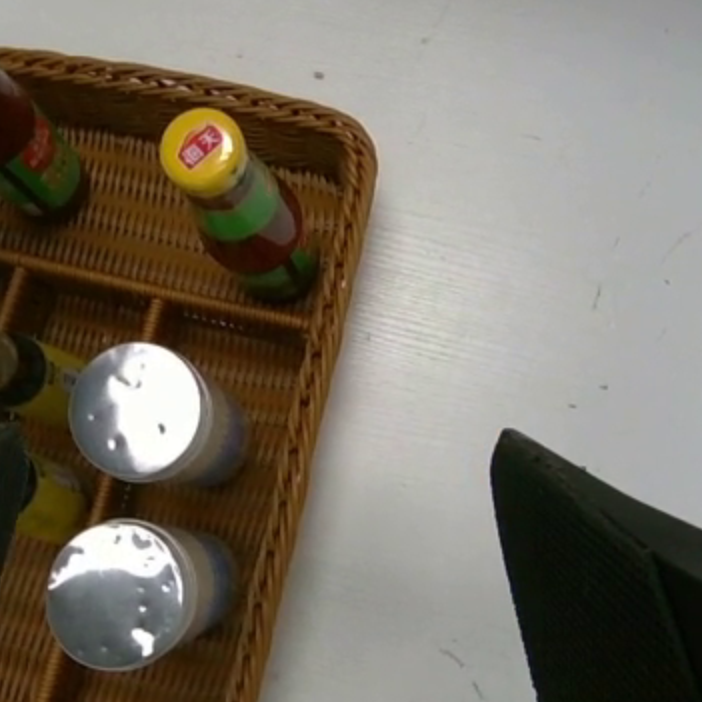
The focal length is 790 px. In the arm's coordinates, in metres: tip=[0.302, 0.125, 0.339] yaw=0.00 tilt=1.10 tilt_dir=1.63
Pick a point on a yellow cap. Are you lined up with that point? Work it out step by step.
Yellow cap: at (201, 149)
Spot straight below the gripper: (331, 499)
Error right in the picture ≈ -0.041 m
Error up in the picture ≈ 0.126 m
Picture right, in the arm's axes = (cos(yaw), sin(yaw)) = (cos(0.00), sin(0.00)) = (1.000, 0.000)
Picture up, in the arm's axes = (-sin(yaw), cos(yaw)) = (0.000, 1.000)
Move = error right × picture right + error up × picture up = -0.041 × (1.000, 0.000) + 0.126 × (0.000, 1.000) = (-0.041, 0.126) m
Target = tip + move = (0.302, 0.125) + (-0.041, 0.126) = (0.261, 0.251) m
Length of the move = √((-0.041)² + 0.126²) = 0.133 m
Lined up (within 0.02 m)? 0.133 ≥ 0.02, so no
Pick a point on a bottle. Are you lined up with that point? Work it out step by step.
Bottle: at (251, 219)
Spot straight below the gripper: (331, 499)
Error right in the picture ≈ -0.029 m
Error up in the picture ≈ 0.117 m
Picture right, in the arm's axes = (cos(yaw), sin(yaw)) = (cos(0.00), sin(0.00)) = (1.000, 0.000)
Picture up, in the arm's axes = (-sin(yaw), cos(yaw)) = (0.000, 1.000)
Move = error right × picture right + error up × picture up = -0.029 × (1.000, 0.000) + 0.117 × (0.000, 1.000) = (-0.029, 0.117) m
Target = tip + move = (0.302, 0.125) + (-0.029, 0.117) = (0.273, 0.242) m
Length of the move = √((-0.029)² + 0.117²) = 0.121 m
Lined up (within 0.02 m)? 0.121 ≥ 0.02, so no
